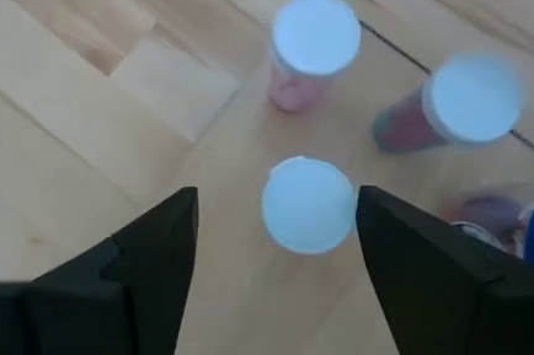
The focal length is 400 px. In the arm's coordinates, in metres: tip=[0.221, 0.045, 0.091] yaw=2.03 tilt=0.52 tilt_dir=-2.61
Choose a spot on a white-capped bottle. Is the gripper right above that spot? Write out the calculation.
White-capped bottle: pixel (308, 205)
Where the gripper would land: (282, 203)
Error right in the image ≈ 0.008 m
Error up in the image ≈ 0.000 m
Image right, in the arm's axes = (cos(yaw), sin(yaw)) = (cos(2.03), sin(2.03)) = (-0.443, 0.896)
Image up, in the arm's axes = (-sin(yaw), cos(yaw)) = (-0.896, -0.443)
Move = error right × image right + error up × image up = 0.008 × (-0.443, 0.896) + 0.000 × (-0.896, -0.443) = (-0.004, 0.007) m
Goal = tip + move = (0.221, 0.045) + (-0.004, 0.007) = (0.217, 0.052) m
Length of the move = √((-0.004)² + 0.007²) = 0.008 m
Lined up (within 0.02 m)? 0.008 < 0.02, so yes
